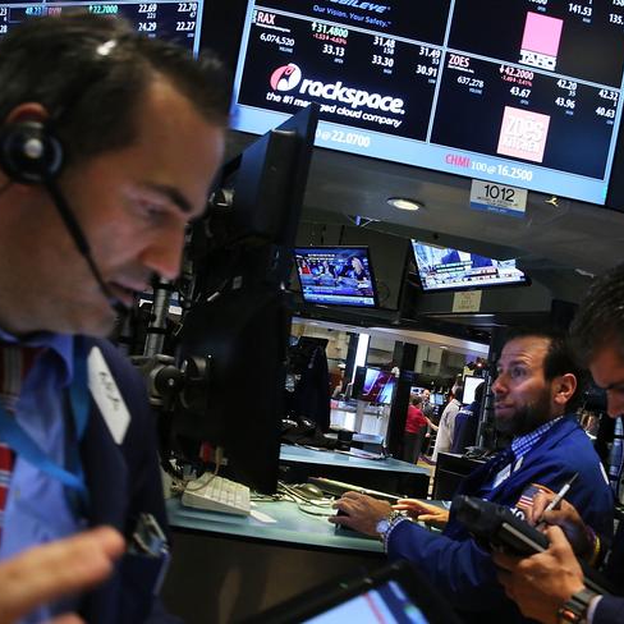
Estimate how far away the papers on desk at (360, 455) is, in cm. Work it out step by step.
Edges: (335, 450), (385, 458)
Actual size ≈ 33.5 cm
Size in the image = √((385 − 335)² + (458 − 450)²) = 51 px
Focal length ≈ 680 px
Depth = focal length × actual size ÷ size in the image = 680 × 33.5 ÷ 51 = 446.7 cm
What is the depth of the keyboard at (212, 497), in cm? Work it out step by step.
Edges: (183, 488), (251, 500)
Actual size ≈ 22.4 cm
Size in the image = √((251 − 183)² + (500 − 488)²) = 69 px
Depth = focal length × actual size ÷ size in the image = 680 × 22.4 ÷ 69 = 220.8 cm
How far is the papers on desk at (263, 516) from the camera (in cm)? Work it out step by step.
Edges: (249, 510), (276, 523)
Actual size ≈ 10.0 cm
Size in the image = √((276 − 249)² + (523 − 510)²) = 30 px
Depth = focal length × actual size ÷ size in the image = 680 × 10.0 ÷ 30 = 226.7 cm
